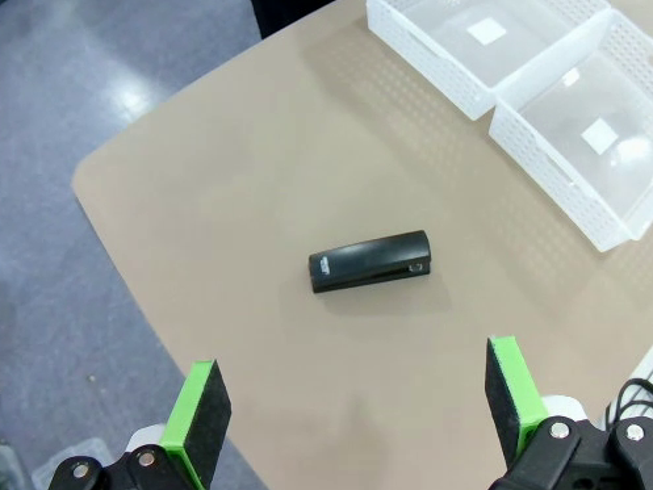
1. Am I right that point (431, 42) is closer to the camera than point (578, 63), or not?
Yes
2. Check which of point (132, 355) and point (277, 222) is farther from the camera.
Point (132, 355)
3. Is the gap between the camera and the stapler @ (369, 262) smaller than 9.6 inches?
No
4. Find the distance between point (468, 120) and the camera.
21.2 inches
